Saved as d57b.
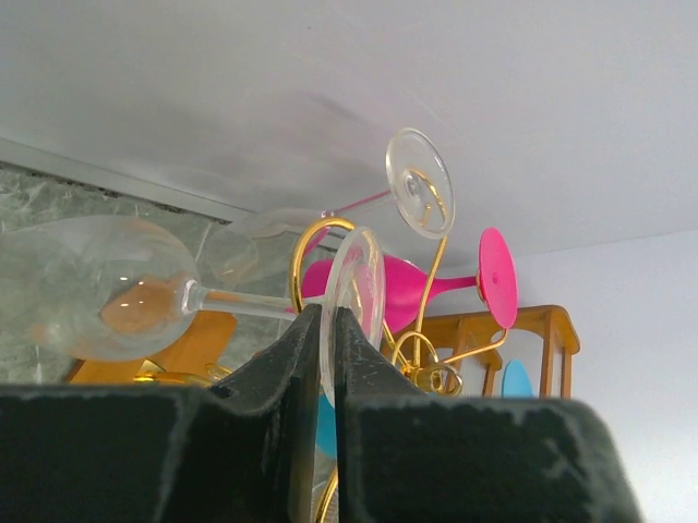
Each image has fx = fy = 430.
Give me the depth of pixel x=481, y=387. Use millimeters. 724 mm
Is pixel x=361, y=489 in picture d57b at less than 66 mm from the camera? yes
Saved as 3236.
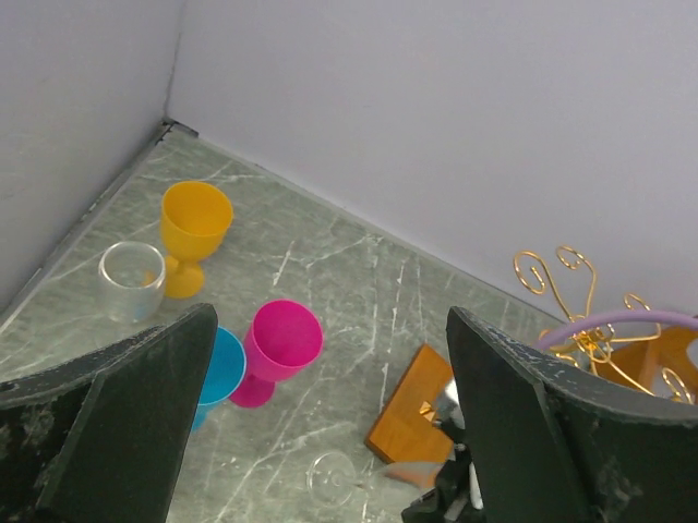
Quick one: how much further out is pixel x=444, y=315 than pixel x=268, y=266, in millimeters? 124 mm
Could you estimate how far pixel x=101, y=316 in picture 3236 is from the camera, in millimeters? 557 mm
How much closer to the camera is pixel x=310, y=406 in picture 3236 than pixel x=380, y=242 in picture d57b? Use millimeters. 151 mm
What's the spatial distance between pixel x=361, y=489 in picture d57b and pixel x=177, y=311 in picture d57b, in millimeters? 205 mm
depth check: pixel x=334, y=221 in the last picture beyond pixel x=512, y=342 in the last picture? yes
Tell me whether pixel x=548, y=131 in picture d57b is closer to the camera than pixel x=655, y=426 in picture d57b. yes
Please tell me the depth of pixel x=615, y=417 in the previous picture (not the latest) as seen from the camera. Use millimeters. 670 mm
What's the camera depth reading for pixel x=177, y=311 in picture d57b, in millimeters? 215 mm
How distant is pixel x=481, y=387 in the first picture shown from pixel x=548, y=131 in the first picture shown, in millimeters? 467 mm
